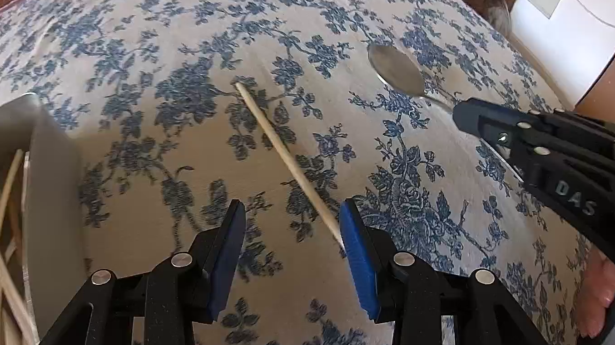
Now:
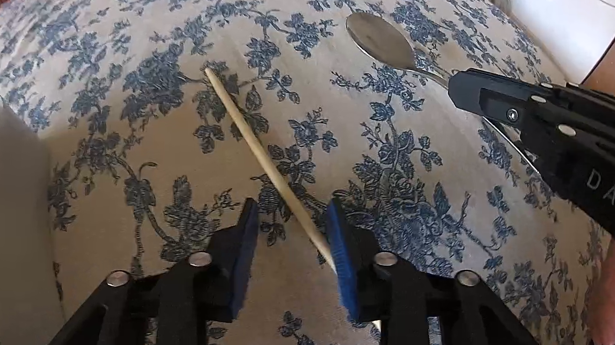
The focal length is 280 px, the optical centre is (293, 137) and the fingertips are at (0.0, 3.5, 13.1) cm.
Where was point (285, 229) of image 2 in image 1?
[312, 228]
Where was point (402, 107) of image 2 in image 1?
[410, 125]
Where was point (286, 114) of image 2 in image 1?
[310, 128]
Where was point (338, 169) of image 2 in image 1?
[356, 177]
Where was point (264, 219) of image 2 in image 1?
[293, 219]
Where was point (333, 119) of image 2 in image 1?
[351, 134]
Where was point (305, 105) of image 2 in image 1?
[326, 120]
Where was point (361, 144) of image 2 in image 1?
[375, 156]
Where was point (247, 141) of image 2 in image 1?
[278, 151]
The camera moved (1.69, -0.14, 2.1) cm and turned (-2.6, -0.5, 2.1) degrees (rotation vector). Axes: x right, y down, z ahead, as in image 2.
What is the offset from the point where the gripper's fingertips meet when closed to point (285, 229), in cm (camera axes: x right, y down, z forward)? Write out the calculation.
In image 1: (312, 228)
Lens distortion: small
Without the rotation = (312, 228) rotated by (2.6, 0.5, -2.1) degrees = (317, 213)
Shift in x = 317 - 285 = 32 px
Pixels from centre = 317 - 293 = 24 px
Depth = (focal length × move right - pixels from centre × move ahead) / shift = (280 × 1.69 - 24 × 2.1) / 32 = (473.2 - 50.4) / 32 = 422.8 / 32 = 13.2 cm
Right of the camera ≈ -0.4 cm
Down from the camera ≈ 4.6 cm
From the fingertips = (right, down, depth) - fingertips = (-0.4, 4.6, 13.2) - (0.0, 3.5, 13.1) = (-0.4, 1.1, 0.1) cm
If I closed now, would that point be between the fingertips? maybe
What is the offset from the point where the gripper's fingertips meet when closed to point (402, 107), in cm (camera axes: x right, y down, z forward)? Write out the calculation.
In image 1: (410, 125)
Lens distortion: too large to triangulate
Estimated depth ≈ 17.0 cm
Right of the camera ≈ 7.0 cm
Down from the camera ≈ -1.9 cm
From the fingertips = (right, down, depth) - fingertips = (7.0, -1.9, 17.0) - (0.0, 3.5, 13.1) = (7.0, -5.4, 3.9) cm
If I closed now, would that point be between the fingertips? no
